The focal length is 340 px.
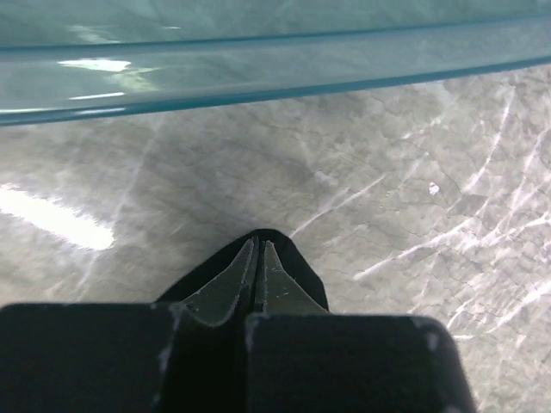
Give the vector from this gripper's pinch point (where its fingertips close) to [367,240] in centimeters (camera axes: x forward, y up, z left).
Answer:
(3.0, 0.1, -5.5)

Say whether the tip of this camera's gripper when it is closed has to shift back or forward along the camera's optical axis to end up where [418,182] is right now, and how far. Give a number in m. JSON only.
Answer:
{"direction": "forward", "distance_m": 0.032}

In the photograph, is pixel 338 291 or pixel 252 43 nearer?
pixel 252 43

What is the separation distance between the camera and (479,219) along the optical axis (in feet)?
0.662

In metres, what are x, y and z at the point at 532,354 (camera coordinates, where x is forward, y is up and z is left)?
(0.248, -0.109, -0.192)

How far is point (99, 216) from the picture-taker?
0.447 feet

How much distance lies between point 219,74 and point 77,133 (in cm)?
6.0

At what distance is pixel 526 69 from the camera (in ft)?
0.615

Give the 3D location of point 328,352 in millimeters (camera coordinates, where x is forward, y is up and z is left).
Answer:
(31, -13, -5)

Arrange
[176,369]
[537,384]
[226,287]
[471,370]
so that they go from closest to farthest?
1. [176,369]
2. [226,287]
3. [471,370]
4. [537,384]

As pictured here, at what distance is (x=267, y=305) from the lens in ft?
0.256

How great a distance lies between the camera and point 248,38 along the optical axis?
0.139 m

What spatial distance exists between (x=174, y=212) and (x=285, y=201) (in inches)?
2.00

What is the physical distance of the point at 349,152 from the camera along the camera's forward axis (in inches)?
6.49

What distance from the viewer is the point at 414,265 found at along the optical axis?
0.194 metres

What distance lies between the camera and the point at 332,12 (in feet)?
0.482

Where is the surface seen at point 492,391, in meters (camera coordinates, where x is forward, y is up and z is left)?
(0.243, -0.133, -0.159)

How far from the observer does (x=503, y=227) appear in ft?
0.687

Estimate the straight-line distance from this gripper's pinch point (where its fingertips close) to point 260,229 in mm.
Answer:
13

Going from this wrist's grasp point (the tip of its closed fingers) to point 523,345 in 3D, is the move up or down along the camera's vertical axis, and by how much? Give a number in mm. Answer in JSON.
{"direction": "down", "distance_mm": 82}

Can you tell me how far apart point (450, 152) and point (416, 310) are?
0.310 ft

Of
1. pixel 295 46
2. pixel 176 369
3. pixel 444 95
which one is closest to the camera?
pixel 176 369

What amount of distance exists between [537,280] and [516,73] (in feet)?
0.462

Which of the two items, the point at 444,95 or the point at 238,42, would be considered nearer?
the point at 238,42

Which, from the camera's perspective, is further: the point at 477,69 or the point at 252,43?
the point at 477,69

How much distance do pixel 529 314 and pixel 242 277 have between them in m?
0.241
